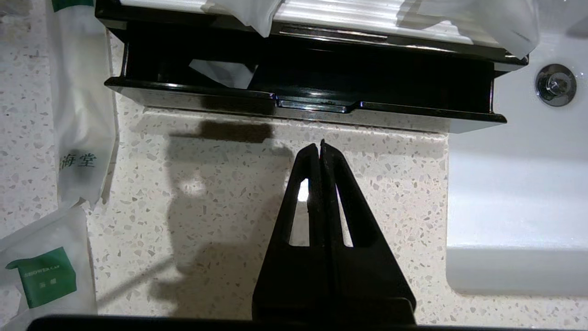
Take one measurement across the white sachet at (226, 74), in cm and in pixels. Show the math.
Physical size ≈ 3.5 cm
Endpoints: (198, 71), (252, 77)
Size in pixels = √((252 - 198)² + (77 - 71)²) = 54 px
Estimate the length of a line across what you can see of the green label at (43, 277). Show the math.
Physical size ≈ 2.6 cm
Endpoints: (34, 257), (53, 300)
Size in pixels = √((53 - 34)² + (300 - 257)²) = 47 px
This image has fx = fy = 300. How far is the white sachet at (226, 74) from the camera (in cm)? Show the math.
Distance = focal length · physical size / size in pixels = 300 · 3.5 / 54 = 19.4 cm
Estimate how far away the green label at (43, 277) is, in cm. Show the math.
Distance = focal length · physical size / size in pixels = 300 · 2.6 / 47 = 16.6 cm
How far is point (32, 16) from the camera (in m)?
0.198
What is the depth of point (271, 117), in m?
0.209
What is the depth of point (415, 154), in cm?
21.7
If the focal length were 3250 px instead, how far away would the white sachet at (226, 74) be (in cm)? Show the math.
Distance = focal length · physical size / size in pixels = 3250 · 3.5 / 54 = 210.6 cm
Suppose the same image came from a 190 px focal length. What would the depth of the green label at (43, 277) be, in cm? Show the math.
Distance = focal length · physical size / size in pixels = 190 · 2.6 / 47 = 10.5 cm
